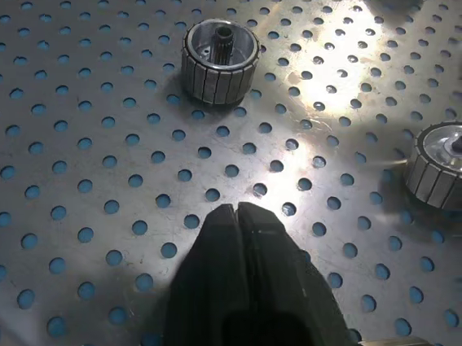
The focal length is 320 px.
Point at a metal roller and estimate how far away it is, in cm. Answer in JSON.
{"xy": [219, 61], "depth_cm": 14.7}
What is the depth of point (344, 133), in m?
0.154
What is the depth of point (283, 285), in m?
0.063
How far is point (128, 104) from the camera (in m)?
0.152
